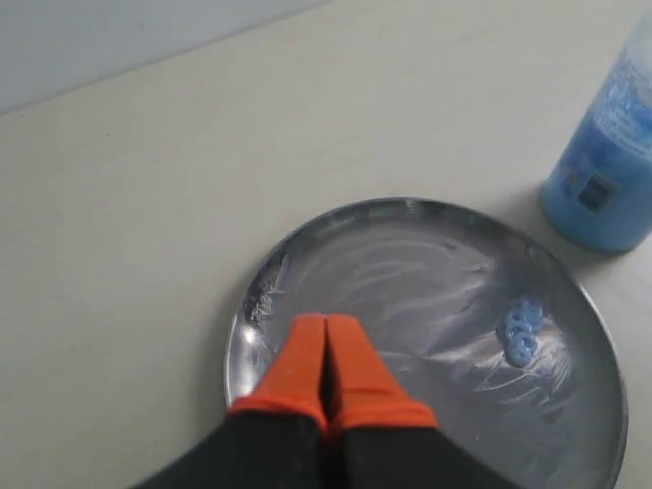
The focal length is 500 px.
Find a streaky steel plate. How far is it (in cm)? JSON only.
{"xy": [431, 274], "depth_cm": 38.5}
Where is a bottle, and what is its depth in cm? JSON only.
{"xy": [596, 196], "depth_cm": 35.7}
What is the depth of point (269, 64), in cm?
53.8
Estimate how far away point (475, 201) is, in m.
0.427
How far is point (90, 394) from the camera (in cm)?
33.6
